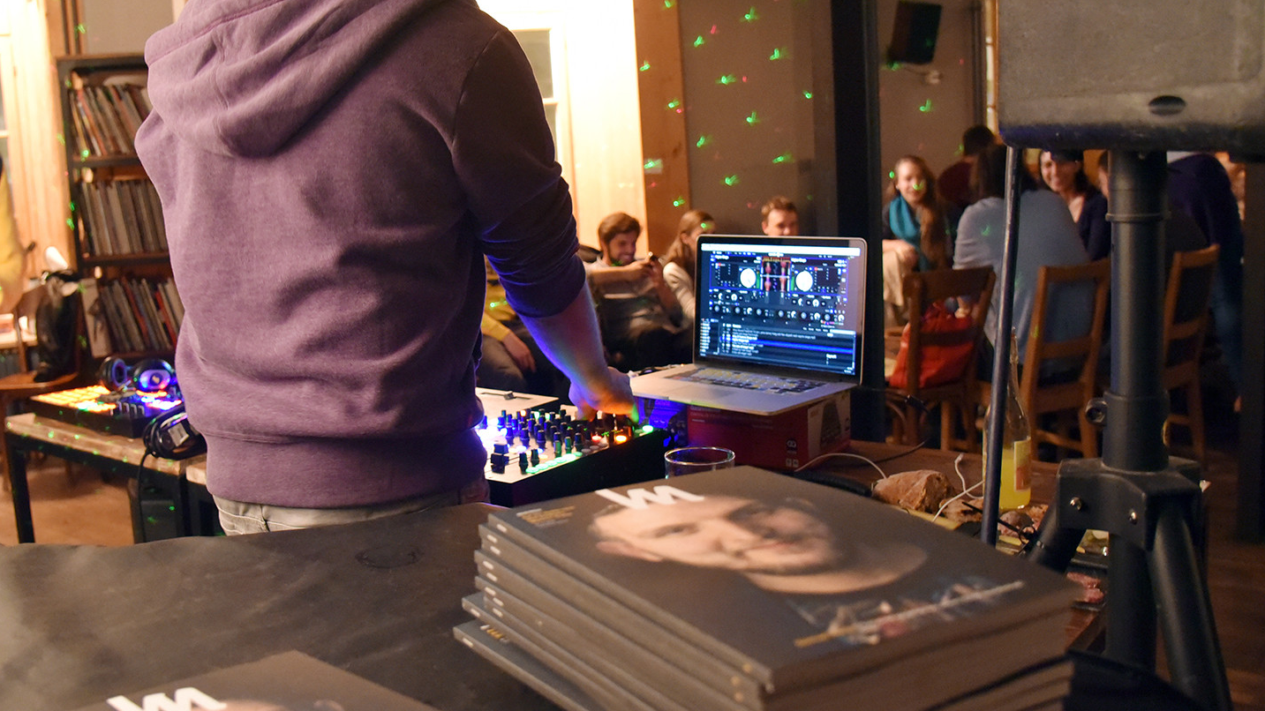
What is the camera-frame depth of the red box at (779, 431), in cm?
179.0
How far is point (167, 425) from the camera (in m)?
2.061
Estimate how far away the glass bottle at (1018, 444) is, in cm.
148.2
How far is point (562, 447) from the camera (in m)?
1.726
